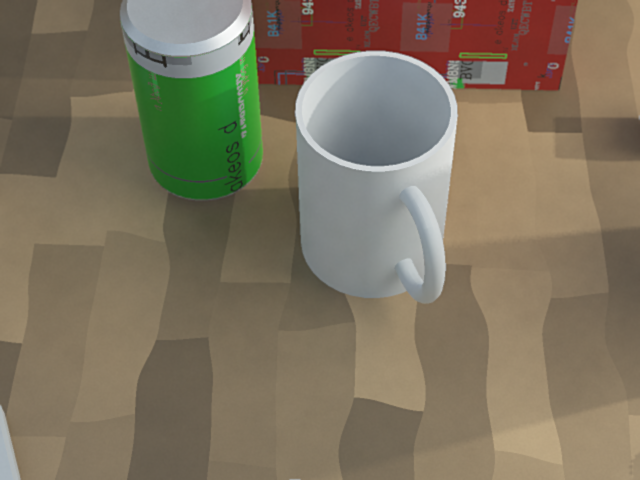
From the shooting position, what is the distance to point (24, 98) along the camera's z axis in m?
0.744

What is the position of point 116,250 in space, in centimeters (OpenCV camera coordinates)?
(-11.2, 0.6, 67.6)

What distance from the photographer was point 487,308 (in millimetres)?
651

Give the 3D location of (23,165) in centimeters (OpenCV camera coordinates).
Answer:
(-17.1, -4.3, 71.3)

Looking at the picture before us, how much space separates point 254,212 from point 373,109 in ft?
0.310

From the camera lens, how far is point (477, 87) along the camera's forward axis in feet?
2.435

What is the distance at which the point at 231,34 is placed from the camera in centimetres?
60.5

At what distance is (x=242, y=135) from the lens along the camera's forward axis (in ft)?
2.176

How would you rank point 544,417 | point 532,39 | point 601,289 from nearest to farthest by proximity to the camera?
point 544,417 < point 601,289 < point 532,39

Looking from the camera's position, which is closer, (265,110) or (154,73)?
(154,73)

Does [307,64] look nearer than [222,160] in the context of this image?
No

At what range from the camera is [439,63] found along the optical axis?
2.385ft

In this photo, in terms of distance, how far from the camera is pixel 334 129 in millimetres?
650

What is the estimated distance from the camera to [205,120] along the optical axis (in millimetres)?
638

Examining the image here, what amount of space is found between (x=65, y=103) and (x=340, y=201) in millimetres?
228

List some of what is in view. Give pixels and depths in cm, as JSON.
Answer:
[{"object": "can", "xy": [196, 93], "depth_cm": 62.1}]

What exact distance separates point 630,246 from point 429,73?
15.8 cm

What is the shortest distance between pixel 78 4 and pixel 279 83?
0.490ft
